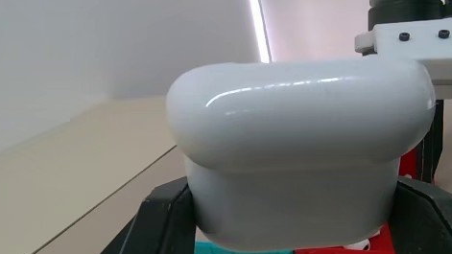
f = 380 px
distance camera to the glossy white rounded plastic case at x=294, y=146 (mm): 72
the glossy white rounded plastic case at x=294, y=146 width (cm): 4.7
